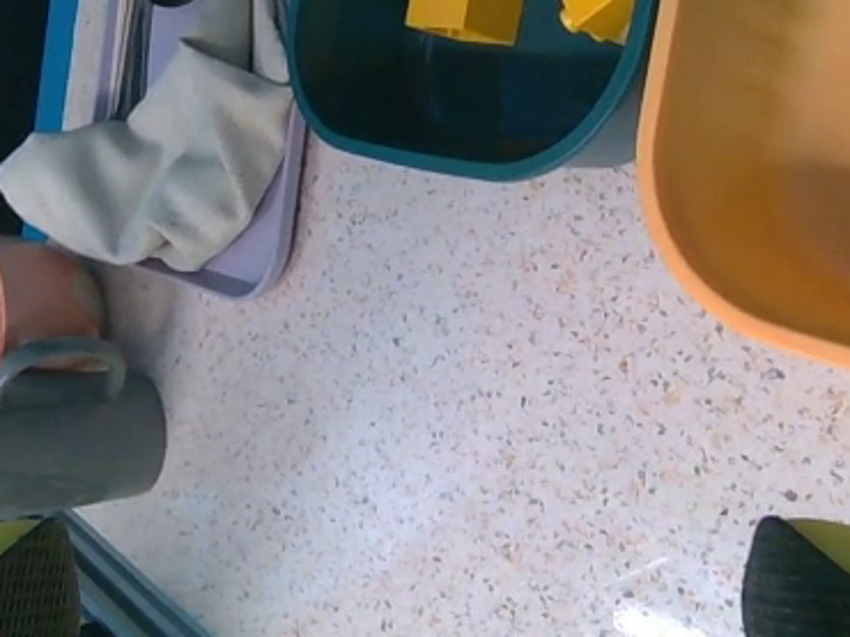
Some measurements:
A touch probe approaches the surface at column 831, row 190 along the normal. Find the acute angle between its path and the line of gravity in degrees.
approx. 3 deg
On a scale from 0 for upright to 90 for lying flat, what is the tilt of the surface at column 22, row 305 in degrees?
approx. 5 deg
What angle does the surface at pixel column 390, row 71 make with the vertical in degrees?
approx. 6 deg
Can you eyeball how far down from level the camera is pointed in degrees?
approx. 46 deg
